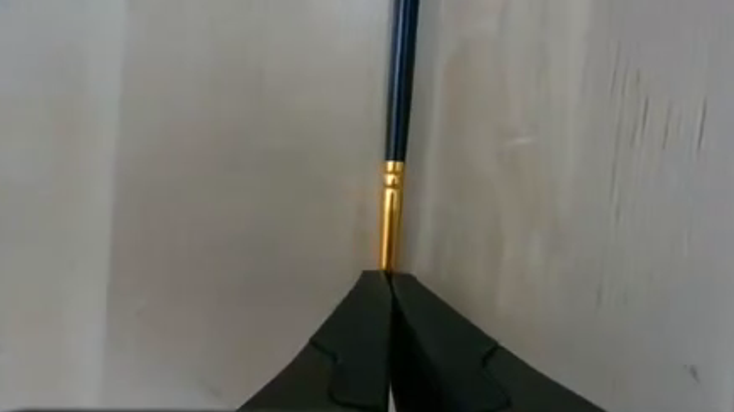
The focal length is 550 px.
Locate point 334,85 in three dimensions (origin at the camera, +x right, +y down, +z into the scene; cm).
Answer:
(-0.5, -1.9, 8.6)

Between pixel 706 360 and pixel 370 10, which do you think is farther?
pixel 706 360

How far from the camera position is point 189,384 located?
0.09m

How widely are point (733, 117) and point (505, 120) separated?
4.5 centimetres

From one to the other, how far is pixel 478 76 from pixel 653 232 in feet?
0.14

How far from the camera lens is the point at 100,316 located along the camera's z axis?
0.08 m

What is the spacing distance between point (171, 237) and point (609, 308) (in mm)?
78

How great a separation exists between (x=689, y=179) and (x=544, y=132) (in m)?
0.03

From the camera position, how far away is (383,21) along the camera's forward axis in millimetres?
88

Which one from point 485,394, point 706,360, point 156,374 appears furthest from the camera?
point 706,360

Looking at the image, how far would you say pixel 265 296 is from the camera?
0.09 meters

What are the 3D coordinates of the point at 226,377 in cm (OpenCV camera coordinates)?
(-2.2, 2.7, 8.6)

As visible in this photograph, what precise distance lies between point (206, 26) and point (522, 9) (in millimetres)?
52

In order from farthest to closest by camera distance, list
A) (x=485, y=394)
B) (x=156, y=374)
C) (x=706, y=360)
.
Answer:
(x=706, y=360) → (x=156, y=374) → (x=485, y=394)

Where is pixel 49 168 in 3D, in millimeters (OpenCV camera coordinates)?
(-46, -6, 77)

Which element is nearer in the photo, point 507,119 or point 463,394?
point 463,394

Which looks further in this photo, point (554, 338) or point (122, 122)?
point (554, 338)

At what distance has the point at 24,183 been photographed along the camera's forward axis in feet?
0.25

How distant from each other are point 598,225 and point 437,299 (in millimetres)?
33

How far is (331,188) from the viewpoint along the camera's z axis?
87 millimetres

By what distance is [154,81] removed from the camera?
7.9 cm

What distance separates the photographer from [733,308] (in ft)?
0.35

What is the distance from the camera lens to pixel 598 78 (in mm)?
97
